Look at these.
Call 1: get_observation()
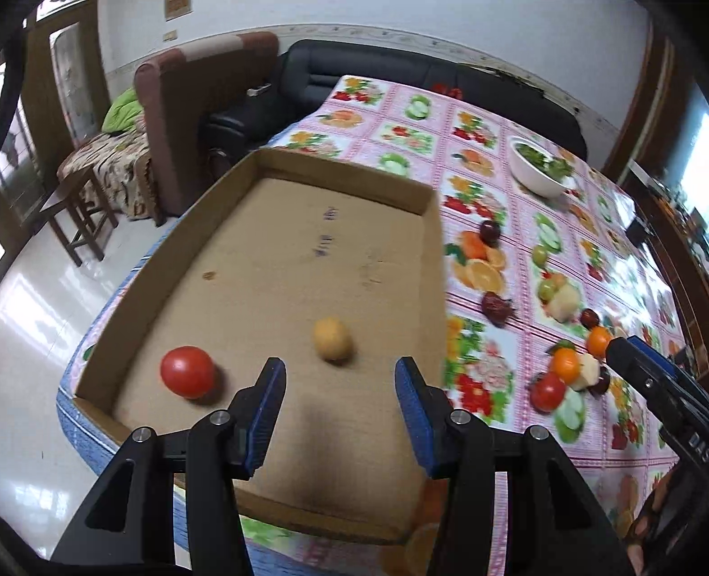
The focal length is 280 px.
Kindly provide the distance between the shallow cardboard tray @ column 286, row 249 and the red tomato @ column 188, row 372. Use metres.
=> I'd say 0.13 metres.
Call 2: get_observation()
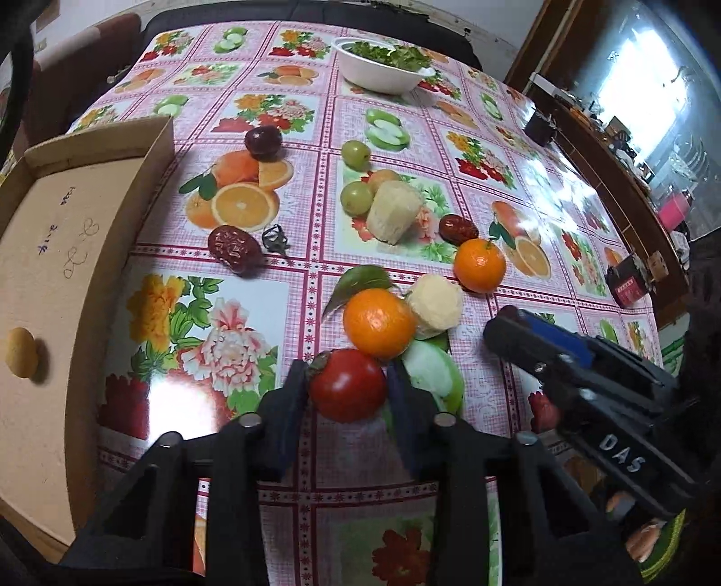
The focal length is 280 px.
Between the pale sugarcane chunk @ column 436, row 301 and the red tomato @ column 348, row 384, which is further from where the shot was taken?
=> The pale sugarcane chunk is further away.
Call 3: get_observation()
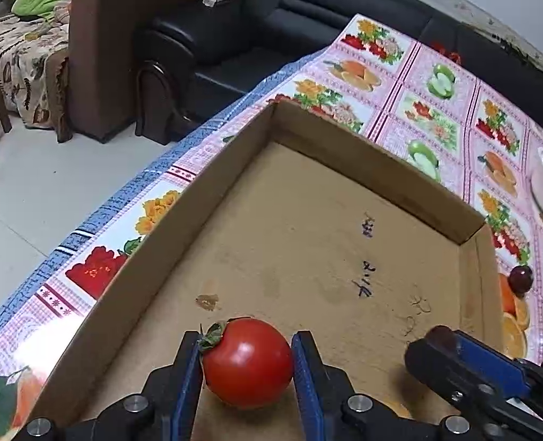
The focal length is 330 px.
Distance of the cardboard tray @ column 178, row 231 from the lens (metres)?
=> Roughly 0.16 metres.
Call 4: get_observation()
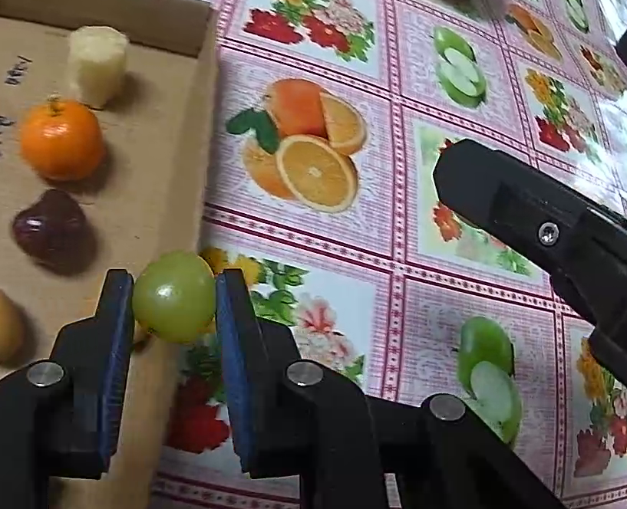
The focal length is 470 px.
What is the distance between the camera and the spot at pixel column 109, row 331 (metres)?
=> Maybe 0.09 metres.
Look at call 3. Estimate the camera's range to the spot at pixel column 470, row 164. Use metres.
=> It's roughly 0.37 metres from the lens.
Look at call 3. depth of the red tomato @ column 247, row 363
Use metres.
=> It's about 0.10 metres away.
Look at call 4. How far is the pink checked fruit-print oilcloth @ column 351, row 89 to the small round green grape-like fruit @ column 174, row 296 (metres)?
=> roughly 0.21 metres
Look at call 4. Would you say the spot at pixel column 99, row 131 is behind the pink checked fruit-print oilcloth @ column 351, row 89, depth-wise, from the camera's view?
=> nope
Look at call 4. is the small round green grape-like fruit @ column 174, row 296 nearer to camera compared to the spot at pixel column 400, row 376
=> yep
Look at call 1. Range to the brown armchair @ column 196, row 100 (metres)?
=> Estimated at 0.91 metres.
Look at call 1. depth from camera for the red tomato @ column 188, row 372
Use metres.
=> It's about 0.13 metres away.
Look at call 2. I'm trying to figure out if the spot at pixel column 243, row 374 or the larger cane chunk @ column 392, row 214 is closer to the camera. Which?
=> It looks like the spot at pixel column 243, row 374 is nearer.
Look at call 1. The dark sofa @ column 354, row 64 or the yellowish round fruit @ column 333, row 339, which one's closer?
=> The yellowish round fruit.
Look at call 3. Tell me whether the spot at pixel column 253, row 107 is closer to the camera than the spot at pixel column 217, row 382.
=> nope
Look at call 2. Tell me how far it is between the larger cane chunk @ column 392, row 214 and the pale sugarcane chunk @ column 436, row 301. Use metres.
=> ~0.06 metres
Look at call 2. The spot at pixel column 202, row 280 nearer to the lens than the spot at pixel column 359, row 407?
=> nope
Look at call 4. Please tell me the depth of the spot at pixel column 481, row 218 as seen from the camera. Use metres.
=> About 0.12 metres.
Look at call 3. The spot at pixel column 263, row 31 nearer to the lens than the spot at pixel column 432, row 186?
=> nope
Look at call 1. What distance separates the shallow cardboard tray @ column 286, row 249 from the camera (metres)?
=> Close to 0.23 metres.
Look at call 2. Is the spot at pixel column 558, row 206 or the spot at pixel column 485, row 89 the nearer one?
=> Pretty sure it's the spot at pixel column 558, row 206.
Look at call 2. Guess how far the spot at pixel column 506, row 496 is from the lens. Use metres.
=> The spot at pixel column 506, row 496 sits about 0.05 metres away.
